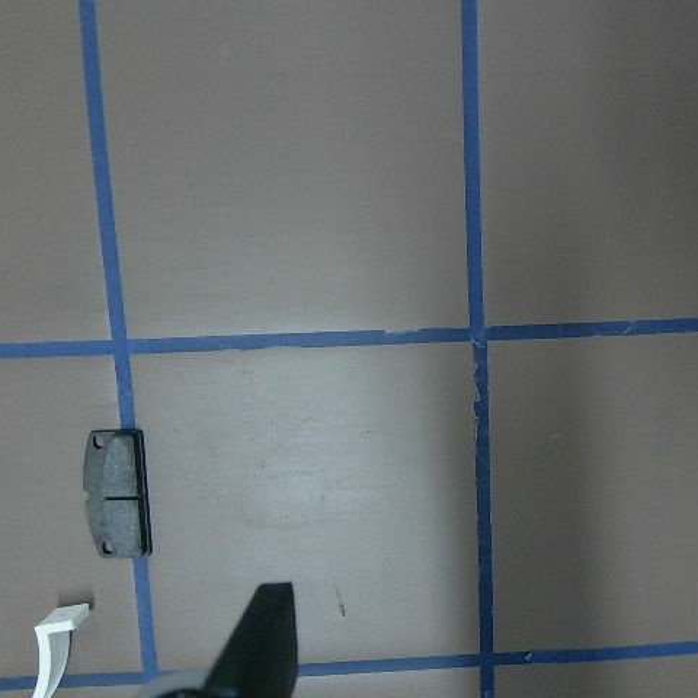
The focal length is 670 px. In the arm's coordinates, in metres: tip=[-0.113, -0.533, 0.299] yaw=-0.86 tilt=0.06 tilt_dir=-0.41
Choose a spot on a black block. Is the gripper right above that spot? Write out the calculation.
Black block: pixel (118, 492)
Going straight down, the gripper lands at: (442, 396)
Gap right in the picture ≈ -0.221 m
Gap up in the picture ≈ -0.058 m
Picture right, in the arm's axes = (cos(yaw), sin(yaw)) = (cos(-0.86), sin(-0.86)) = (0.652, -0.758)
Picture up, in the arm's axes = (-sin(yaw), cos(yaw)) = (0.758, 0.652)
Move = gap right × picture right + gap up × picture up = -0.221 × (0.652, -0.758) + (-0.058) × (0.758, 0.652) = (-0.188, 0.130) m
New position = tip + move = (-0.113, -0.533) + (-0.188, 0.130) = (-0.301, -0.403) m
Distance to move = √((-0.188)² + 0.130²) = 0.229 m
Lined up (within 0.02 m)? 0.229 ≥ 0.02, so no
